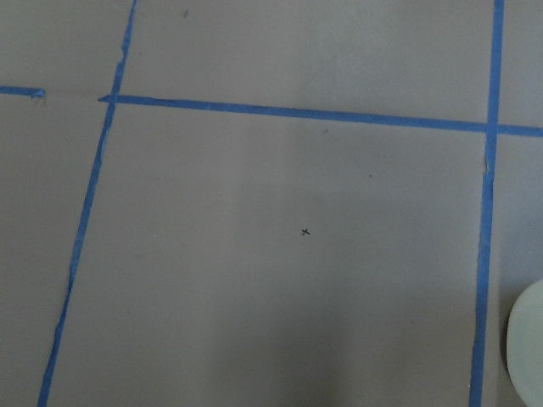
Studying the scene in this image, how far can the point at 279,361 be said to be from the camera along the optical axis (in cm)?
37.1

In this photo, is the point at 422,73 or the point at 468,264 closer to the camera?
the point at 468,264

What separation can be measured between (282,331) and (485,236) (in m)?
0.212

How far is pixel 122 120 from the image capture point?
1.432 feet

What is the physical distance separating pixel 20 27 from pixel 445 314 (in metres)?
0.578

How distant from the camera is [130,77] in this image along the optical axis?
1.460 ft

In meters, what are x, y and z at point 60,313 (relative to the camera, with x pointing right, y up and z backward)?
(-0.219, -0.115, -0.406)

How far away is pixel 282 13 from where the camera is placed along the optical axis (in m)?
0.437

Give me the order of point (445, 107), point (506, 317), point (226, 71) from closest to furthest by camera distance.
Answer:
point (506, 317) → point (445, 107) → point (226, 71)

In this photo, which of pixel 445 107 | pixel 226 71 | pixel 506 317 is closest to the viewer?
pixel 506 317

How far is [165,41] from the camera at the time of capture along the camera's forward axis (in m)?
0.449

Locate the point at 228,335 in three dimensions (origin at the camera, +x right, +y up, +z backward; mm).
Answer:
(-43, -130, -381)

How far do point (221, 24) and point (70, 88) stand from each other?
19.0cm

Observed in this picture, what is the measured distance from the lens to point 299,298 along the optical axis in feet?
1.244

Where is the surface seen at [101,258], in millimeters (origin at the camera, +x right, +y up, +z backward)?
(-179, -59, -411)

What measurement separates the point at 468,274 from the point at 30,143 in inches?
19.10

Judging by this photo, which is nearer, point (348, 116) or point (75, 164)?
point (348, 116)

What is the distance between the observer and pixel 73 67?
1.502ft

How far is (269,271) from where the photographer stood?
1.270ft

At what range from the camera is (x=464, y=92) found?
0.395 meters

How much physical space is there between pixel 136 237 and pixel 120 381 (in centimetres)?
14.2

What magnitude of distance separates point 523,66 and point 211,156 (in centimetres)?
32.9

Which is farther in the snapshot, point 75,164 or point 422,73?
point 75,164
